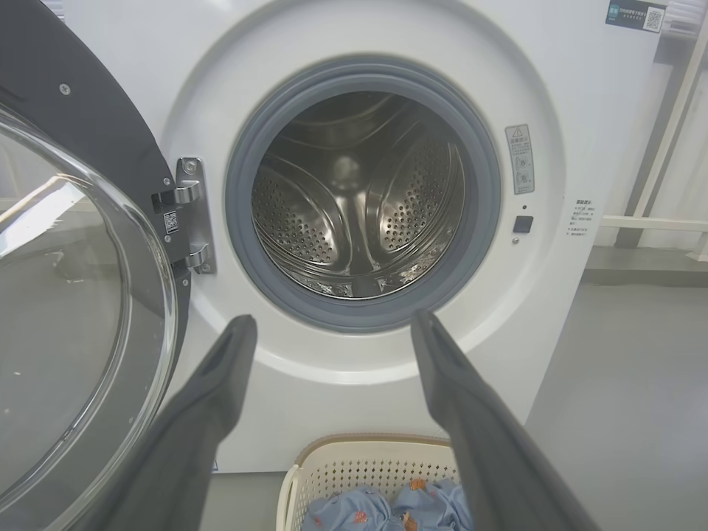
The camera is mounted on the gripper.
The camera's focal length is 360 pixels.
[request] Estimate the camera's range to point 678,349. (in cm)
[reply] 96.1
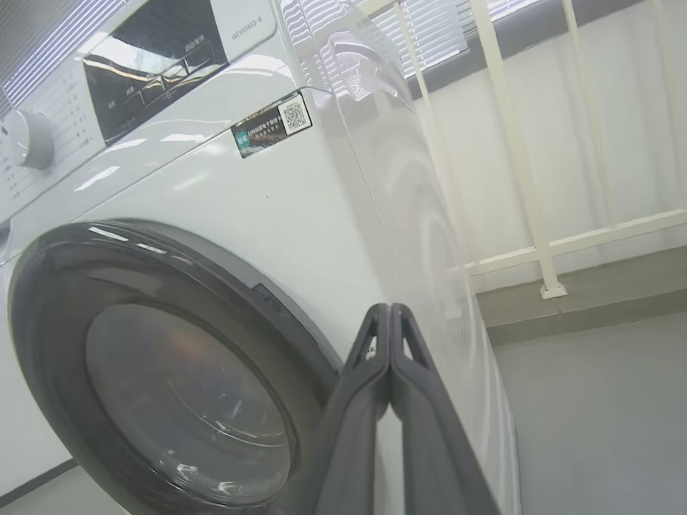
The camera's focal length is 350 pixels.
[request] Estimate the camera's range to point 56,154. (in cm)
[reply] 35.8
